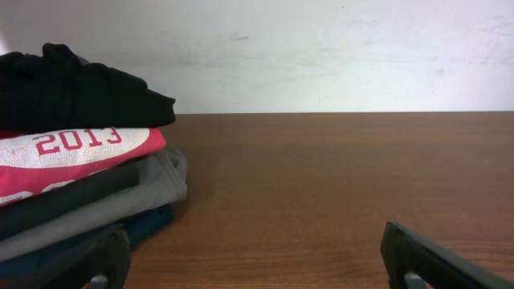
| TCP lateral offset to the dark fabric seen at (30, 212) | left: 21.1 cm |
| estimated depth of the dark fabric seen at (30, 212) | 24.0 cm |
